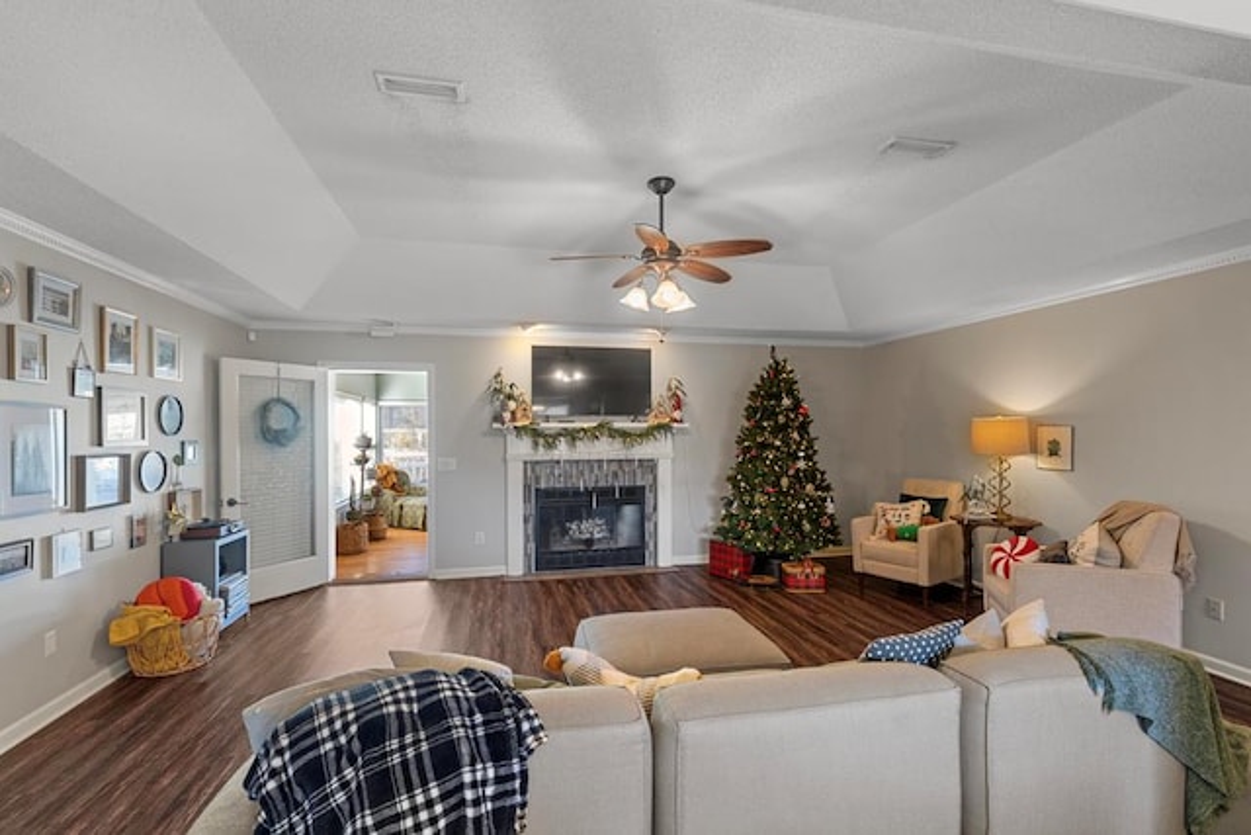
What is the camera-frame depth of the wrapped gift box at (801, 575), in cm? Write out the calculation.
Edges: (781, 576), (826, 576)
Actual size across the view ≈ 40.7 cm
Size in the image = 826 − 781 = 45 px
Focal length ≈ 600 px
Depth = focal length × actual size / size in the image = 600 × 40.7 / 45 = 542.7 cm
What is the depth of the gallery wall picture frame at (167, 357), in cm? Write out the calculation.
Edges: (165, 330), (166, 380)
Actual size across the view ≈ 34.1 cm
Size in the image = √((166 − 165)² + (380 − 330)²) = 50 px
Depth = focal length × actual size / size in the image = 600 × 34.1 / 50 = 409.2 cm
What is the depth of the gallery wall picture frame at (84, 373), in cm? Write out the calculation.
Edges: (80, 340), (80, 398)
Actual size across the view ≈ 31.0 cm
Size in the image = 398 − 340 = 58 px
Depth = focal length × actual size / size in the image = 600 × 31.0 / 58 = 320.7 cm
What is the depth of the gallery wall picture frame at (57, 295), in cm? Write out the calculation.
Edges: (28, 268), (77, 330)
Actual size across the view ≈ 40.2 cm
Size in the image = √((77 − 28)² + (330 − 268)²) = 79 px
Depth = focal length × actual size / size in the image = 600 × 40.2 / 79 = 305.3 cm
